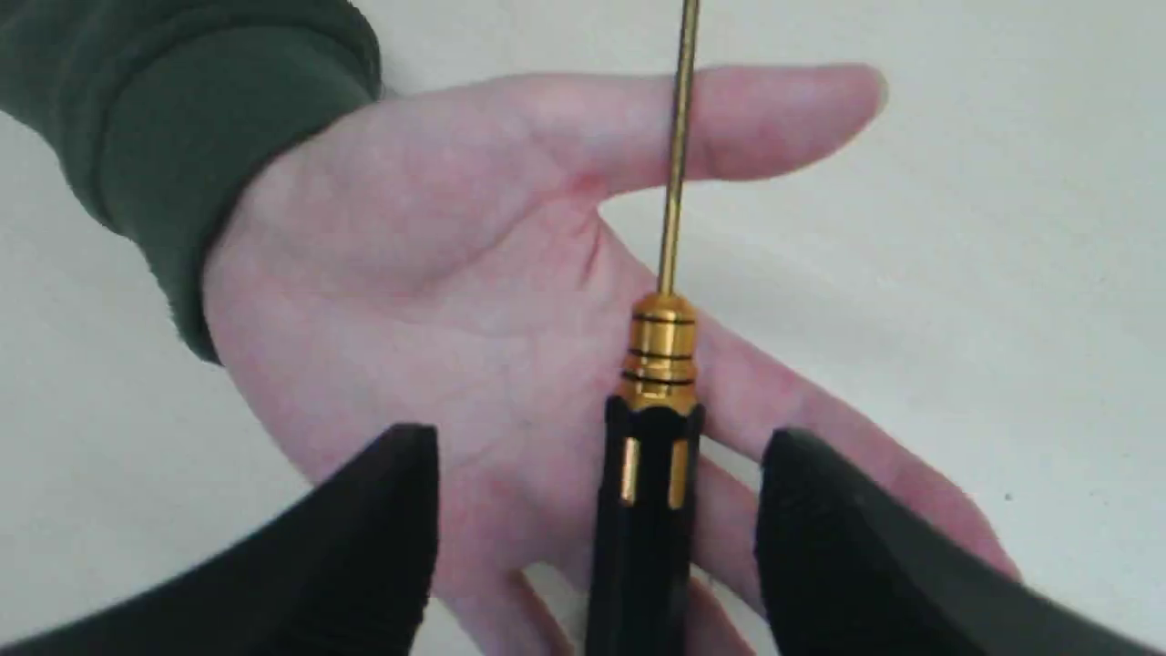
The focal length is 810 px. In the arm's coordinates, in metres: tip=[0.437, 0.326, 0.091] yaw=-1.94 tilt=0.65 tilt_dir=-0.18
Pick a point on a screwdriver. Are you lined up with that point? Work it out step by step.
Screwdriver: at (650, 511)
Going straight down, the gripper lands at: (610, 491)
Offset right in the picture ≈ 0.006 m
Offset up in the picture ≈ -0.003 m
Picture right, in the arm's axes = (cos(yaw), sin(yaw)) = (cos(-1.94), sin(-1.94)) = (-0.361, -0.933)
Picture up, in the arm's axes = (-sin(yaw), cos(yaw)) = (0.933, -0.361)
Move = offset right · picture right + offset up · picture up = 0.006 · (-0.361, -0.933) + (-0.003) · (0.933, -0.361) = (-0.005, -0.005) m
New position = tip + move = (0.437, 0.326) + (-0.005, -0.005) = (0.432, 0.321) m
Distance to move = √((-0.005)² + (-0.005)²) = 0.007 m
Lined up (within 0.02 m)? 0.007 < 0.02, so yes
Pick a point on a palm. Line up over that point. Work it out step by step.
Palm: at (455, 273)
Going straight down, the gripper lands at: (610, 491)
Offset right in the picture ≈ -0.028 m
Offset up in the picture ≈ 0.037 m
Picture right, in the arm's axes = (cos(yaw), sin(yaw)) = (cos(-1.94), sin(-1.94)) = (-0.361, -0.933)
Picture up, in the arm's axes = (-sin(yaw), cos(yaw)) = (0.933, -0.361)
Move = offset right · picture right + offset up · picture up = -0.028 · (-0.361, -0.933) + 0.037 · (0.933, -0.361) = (0.045, 0.013) m
New position = tip + move = (0.437, 0.326) + (0.045, 0.013) = (0.482, 0.339) m
Distance to move = √(0.045² + 0.013²) = 0.047 m
Lined up already (within 0.02 m)? 0.047 ≥ 0.02, so no
